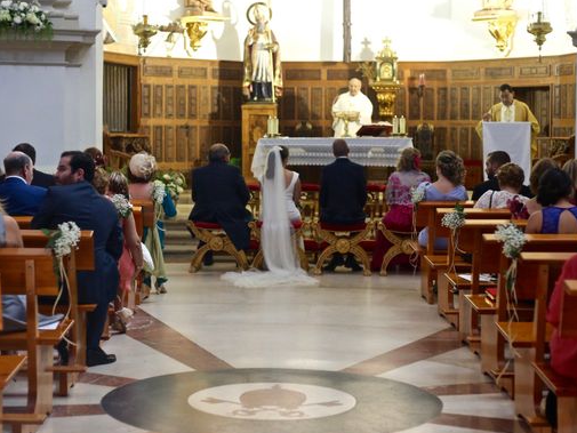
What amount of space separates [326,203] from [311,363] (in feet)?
14.5

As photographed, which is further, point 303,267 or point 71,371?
point 303,267

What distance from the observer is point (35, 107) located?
11985 mm

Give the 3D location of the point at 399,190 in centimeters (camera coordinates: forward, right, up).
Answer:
(1148, 108, 26)

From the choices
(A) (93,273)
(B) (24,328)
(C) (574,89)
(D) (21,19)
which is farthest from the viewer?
(C) (574,89)

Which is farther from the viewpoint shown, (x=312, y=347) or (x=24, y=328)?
(x=312, y=347)

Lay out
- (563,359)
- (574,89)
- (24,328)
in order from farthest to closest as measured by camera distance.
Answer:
(574,89) > (24,328) > (563,359)

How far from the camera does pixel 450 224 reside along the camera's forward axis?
8.09 meters

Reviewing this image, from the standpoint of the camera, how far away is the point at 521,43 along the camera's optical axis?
2024cm

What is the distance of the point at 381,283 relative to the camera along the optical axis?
1111 centimetres

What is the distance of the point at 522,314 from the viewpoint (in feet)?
22.3

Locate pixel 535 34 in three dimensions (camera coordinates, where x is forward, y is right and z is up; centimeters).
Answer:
(1736, 364, 268)

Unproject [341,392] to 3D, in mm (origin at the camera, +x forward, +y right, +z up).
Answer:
(6646, 295, -989)

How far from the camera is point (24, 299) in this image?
20.2ft

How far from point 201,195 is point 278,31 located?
10.6 meters

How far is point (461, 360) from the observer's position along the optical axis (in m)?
7.60

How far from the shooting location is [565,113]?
18.8 meters

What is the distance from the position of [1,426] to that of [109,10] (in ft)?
47.0

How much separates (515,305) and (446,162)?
391 centimetres

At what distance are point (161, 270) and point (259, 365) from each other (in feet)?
10.4

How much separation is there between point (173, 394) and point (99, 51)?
689 centimetres

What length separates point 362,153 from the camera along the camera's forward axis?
1485cm
